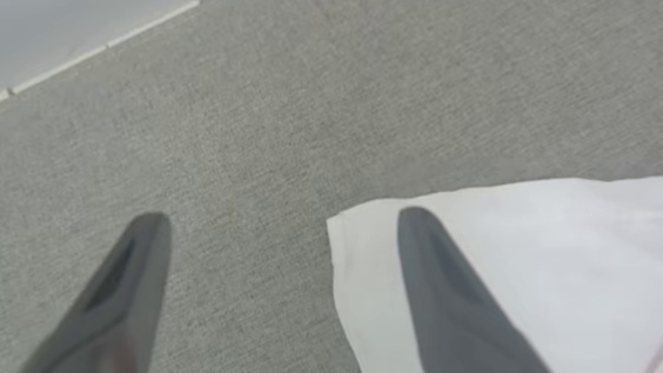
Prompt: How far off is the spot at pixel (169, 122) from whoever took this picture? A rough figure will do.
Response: Around 24 centimetres.

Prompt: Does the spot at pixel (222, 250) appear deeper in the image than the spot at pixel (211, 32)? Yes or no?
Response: No.

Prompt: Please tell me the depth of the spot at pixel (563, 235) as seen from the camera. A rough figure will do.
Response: Around 22 centimetres.

